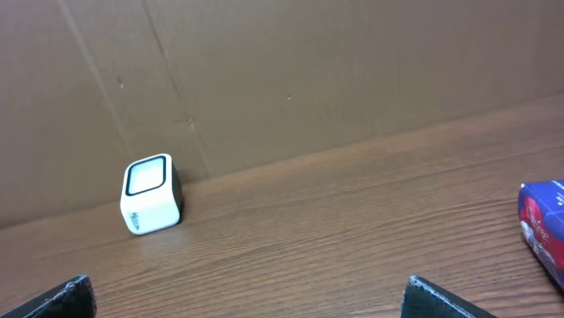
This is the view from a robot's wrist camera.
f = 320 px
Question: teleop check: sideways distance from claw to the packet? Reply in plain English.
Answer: It's 22.8 cm right.

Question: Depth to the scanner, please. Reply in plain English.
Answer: The camera is 51.5 cm from the scanner.

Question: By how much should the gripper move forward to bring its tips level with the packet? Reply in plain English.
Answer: That'd be 13.4 cm.

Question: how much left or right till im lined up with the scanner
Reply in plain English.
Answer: From here, 15.8 cm left.

